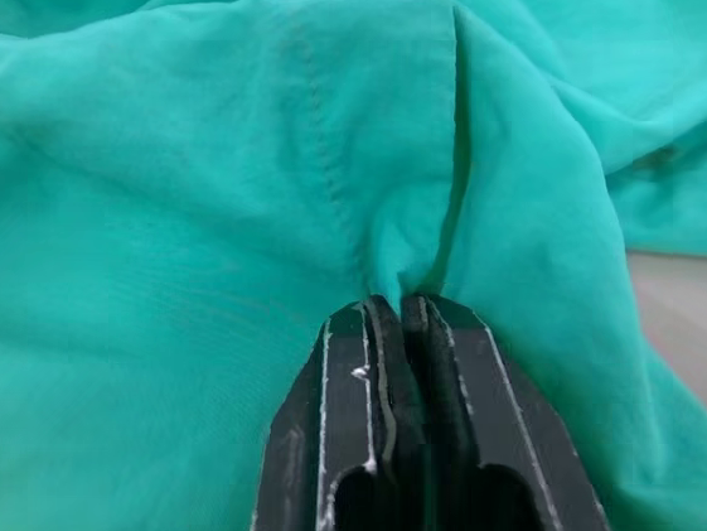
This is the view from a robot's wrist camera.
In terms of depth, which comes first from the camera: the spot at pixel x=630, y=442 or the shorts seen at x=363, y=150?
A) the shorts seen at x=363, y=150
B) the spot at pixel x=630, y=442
B
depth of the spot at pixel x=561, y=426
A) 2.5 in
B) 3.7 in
A
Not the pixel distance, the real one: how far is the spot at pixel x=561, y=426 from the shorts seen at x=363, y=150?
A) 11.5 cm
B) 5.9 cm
B
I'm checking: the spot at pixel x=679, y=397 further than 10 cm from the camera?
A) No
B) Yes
A
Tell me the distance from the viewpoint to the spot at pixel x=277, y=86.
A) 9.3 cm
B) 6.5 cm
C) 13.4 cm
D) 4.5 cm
A
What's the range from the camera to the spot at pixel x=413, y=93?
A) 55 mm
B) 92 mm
B
